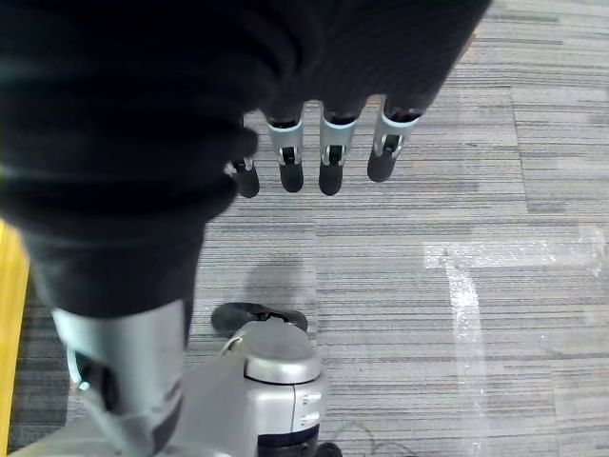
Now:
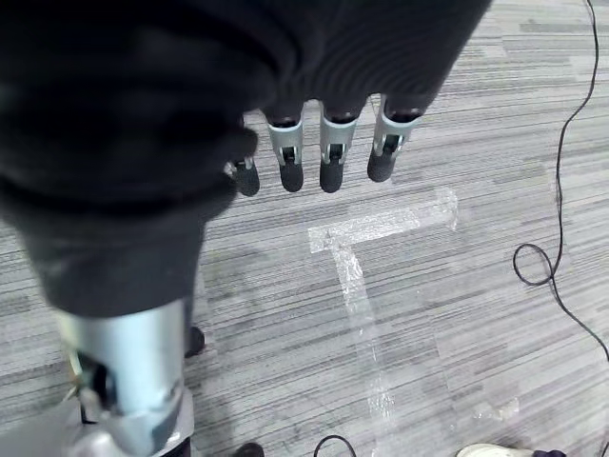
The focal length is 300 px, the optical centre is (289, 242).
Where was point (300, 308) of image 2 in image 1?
[403, 322]
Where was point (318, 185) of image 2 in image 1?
[443, 200]
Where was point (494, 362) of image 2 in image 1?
out of view
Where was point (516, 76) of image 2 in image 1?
out of view
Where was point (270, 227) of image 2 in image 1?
[386, 233]
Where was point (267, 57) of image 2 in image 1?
on the gripper
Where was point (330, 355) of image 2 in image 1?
[428, 379]
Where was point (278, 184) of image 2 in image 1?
[400, 192]
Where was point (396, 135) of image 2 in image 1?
on the gripper
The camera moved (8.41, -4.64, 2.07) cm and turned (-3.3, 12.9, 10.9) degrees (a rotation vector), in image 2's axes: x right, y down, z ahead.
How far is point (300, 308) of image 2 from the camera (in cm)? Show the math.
In image 1: (403, 322)
Lens distortion: small
Without the rotation = (403, 322) rotated by (3.3, -12.9, -10.9) degrees = (340, 284)
Shift in x = 340 - 300 = 40 px
Pixels from centre = 340 - 289 = 51 px
Depth = (focal length * move right - pixels from centre * move ahead) / shift = (300 * 8.41 - 51 * 2.07) / 40 = (2523 - 105.57) / 40 = 2417.43 / 40 = 60.4 cm
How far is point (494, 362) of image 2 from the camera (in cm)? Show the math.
In image 1: out of view, so can't triangulate
Depth: about 69.3 cm
